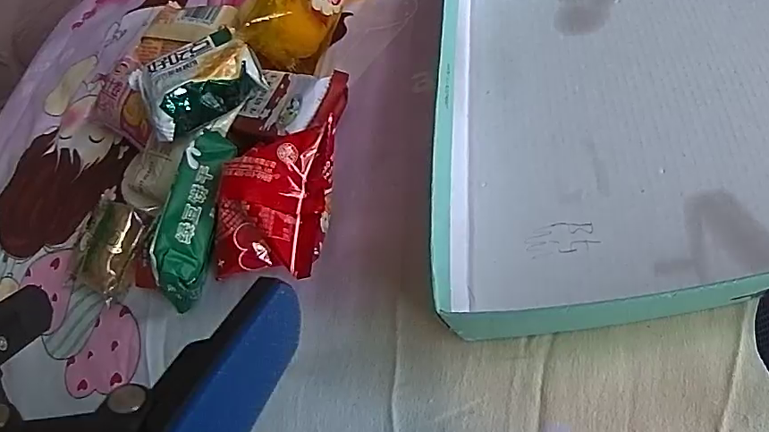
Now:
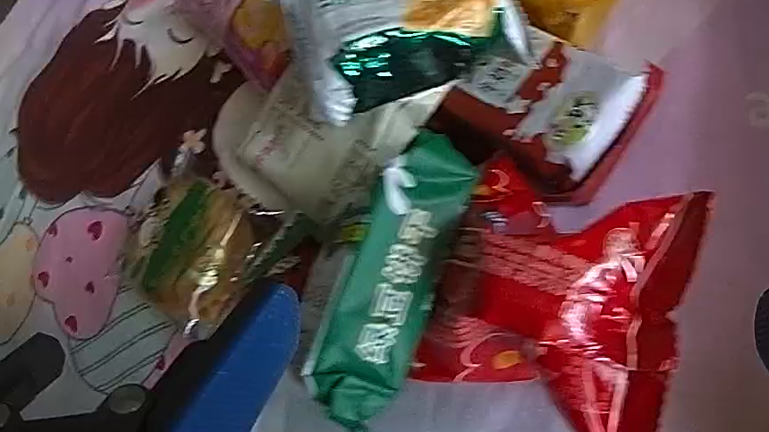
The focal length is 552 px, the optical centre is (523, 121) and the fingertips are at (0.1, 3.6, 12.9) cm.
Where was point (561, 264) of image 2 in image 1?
[254, 162]
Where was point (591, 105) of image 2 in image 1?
[298, 100]
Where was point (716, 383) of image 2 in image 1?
[389, 242]
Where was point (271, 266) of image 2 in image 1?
[149, 236]
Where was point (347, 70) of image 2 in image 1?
[168, 109]
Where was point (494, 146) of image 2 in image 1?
[255, 137]
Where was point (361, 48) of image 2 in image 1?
[174, 96]
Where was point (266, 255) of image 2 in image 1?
[147, 233]
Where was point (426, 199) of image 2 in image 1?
[207, 160]
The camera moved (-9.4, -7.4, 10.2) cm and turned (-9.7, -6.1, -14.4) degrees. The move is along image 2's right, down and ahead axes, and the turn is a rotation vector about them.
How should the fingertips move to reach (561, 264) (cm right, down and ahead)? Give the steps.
Same point in image 1: (254, 162)
Lens distortion: significant, but it mostly cancels in the depth
With the camera's turn undone = (254, 162) rotated by (9.7, 6.1, 14.4) degrees = (330, 11)
Parallax in y = 11 - 264 = -253 px
Pixels from centre = 11 - 121 = -110 px
Depth = (focal length * move down - pixels from centre * move ahead) / parallax = (552 * (-7.4) - (-110) * 10.2) / (-253) = (-4084.8 - (-1122)) / (-253) = -2962.8 / (-253) = 11.7 cm
Right of the camera = (x - centre x) * depth / focal length = (561 - 523) * 11.7 / 552 = 0.8 cm
Down from the camera = (y - centre y) * depth / focal length = (264 - 121) * 11.7 / 552 = 3.0 cm
Offset = (right, down, depth) - fingertips = (0.8, 3.0, 11.7) - (0.1, 3.6, 12.9) = (0.7, -0.6, -1.2) cm
If I closed now, would that point be between the fingertips? yes
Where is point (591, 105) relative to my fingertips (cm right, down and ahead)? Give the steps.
Same point in image 1: (298, 100)
Lens distortion: too large to triangulate
Depth: about 16.1 cm
Right of the camera = (x - centre x) * depth / focal length = (591 - 523) * 16.1 / 552 = 2.0 cm
Down from the camera = (y - centre y) * depth / focal length = (105 - 121) * 16.1 / 552 = -0.5 cm
Offset = (right, down, depth) - fingertips = (2.0, -0.5, 16.1) - (0.1, 3.6, 12.9) = (1.9, -4.1, 3.2) cm
If I closed now, would that point be between the fingertips? no
